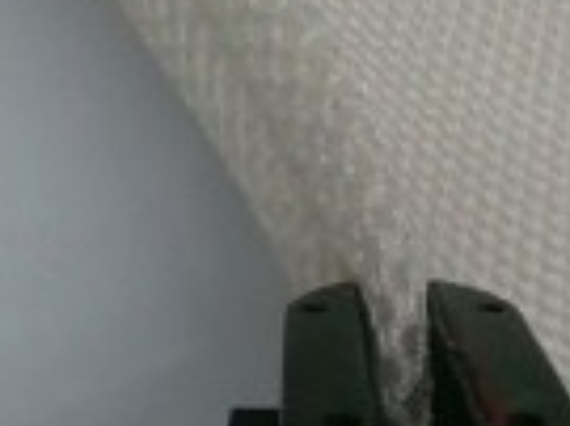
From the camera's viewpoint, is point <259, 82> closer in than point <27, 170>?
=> yes
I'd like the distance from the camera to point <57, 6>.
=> around 18 centimeters
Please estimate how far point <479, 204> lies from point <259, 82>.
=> around 5 centimeters
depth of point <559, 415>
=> around 8 centimeters
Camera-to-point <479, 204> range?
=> around 16 centimeters
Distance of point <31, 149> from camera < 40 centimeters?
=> yes
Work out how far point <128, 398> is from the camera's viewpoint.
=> around 14 centimeters
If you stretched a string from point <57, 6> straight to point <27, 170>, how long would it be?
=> around 4 centimeters
